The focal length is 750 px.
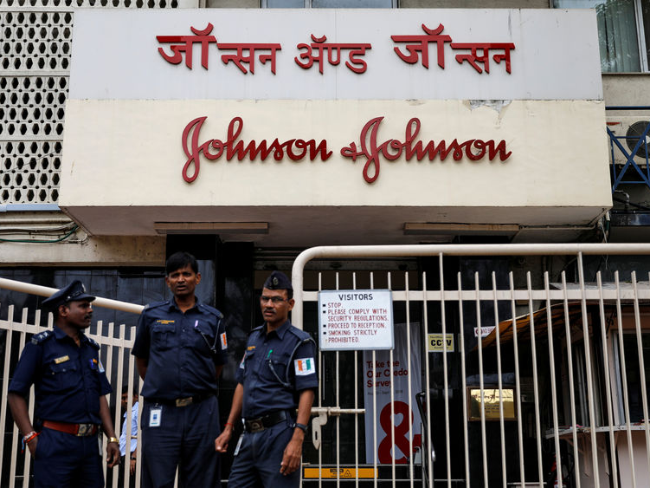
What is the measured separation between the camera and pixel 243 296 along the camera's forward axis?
10.0m

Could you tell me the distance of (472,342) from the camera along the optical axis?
375 inches

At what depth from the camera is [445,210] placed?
9.01m

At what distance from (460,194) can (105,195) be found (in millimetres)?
4192

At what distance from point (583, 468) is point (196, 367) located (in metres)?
4.70

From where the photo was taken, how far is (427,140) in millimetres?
9041

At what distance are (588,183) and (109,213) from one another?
5756mm

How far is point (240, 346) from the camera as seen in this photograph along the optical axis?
9828 millimetres

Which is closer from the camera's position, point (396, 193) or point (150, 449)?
point (150, 449)

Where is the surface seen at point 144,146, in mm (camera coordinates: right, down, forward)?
(-2158, -1167, 8890)

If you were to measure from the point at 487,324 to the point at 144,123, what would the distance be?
5006 mm

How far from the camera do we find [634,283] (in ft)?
17.9

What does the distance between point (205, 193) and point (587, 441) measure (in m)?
4.91

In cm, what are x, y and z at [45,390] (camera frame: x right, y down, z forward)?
(-181, 95, 481)

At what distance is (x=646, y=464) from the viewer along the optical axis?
6.38 meters

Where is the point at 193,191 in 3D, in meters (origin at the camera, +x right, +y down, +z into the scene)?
(-1.56, -0.61, 8.82)

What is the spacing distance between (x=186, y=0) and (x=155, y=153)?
267 cm

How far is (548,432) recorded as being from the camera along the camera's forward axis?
8.14 meters

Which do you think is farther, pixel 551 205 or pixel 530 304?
pixel 551 205

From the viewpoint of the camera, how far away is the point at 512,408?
29.1 ft
